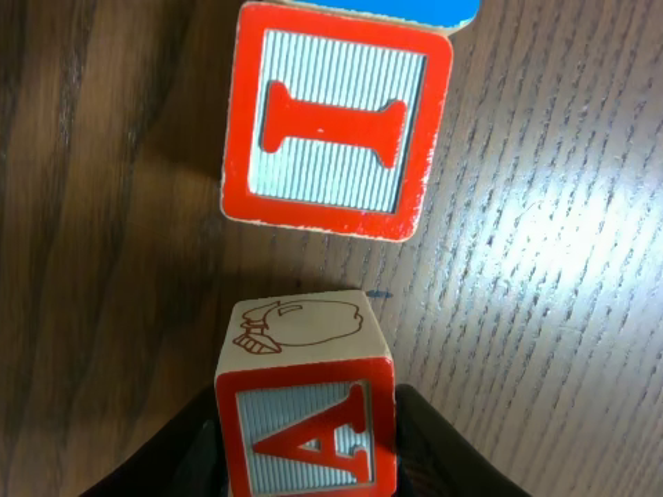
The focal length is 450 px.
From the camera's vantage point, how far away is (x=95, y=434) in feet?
0.350

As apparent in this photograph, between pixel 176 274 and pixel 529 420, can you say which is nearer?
pixel 176 274

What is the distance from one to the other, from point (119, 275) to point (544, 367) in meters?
0.104

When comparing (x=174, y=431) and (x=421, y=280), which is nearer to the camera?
(x=174, y=431)

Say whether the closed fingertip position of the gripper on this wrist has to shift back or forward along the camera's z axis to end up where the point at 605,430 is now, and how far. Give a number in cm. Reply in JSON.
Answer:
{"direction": "forward", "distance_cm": 2.6}

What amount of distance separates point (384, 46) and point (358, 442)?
6.4cm

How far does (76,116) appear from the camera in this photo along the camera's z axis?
87mm

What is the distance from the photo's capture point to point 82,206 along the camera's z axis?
9.2 cm

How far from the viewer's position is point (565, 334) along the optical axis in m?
0.112

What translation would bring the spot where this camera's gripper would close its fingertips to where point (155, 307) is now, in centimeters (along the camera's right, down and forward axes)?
(-3.3, -2.0, 0.4)

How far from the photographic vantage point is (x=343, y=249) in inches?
3.94

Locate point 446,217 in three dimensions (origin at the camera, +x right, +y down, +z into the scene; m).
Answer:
(0.025, -0.007, 0.101)

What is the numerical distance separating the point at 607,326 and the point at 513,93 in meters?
0.062

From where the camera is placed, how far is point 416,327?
0.353ft

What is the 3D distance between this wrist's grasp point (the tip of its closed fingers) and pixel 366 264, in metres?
0.034

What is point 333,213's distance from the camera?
0.219 feet

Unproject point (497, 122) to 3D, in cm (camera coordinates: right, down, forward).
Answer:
(3.5, -2.6, 9.6)

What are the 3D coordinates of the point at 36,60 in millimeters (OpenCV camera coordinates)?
(-57, -37, 83)

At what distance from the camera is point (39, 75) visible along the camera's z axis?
8.4 centimetres

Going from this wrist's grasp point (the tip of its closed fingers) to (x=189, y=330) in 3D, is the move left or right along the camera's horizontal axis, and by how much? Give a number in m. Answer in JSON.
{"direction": "left", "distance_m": 0.026}

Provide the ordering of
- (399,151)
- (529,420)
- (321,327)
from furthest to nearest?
(529,420) → (321,327) → (399,151)

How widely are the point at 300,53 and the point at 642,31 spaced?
7.7 centimetres

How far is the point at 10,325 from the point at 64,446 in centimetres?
3.4

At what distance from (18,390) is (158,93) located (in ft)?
0.254

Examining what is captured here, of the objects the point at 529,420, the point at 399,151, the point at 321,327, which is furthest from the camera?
the point at 529,420

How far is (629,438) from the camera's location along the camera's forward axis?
0.123 meters

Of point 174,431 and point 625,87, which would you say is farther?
point 625,87
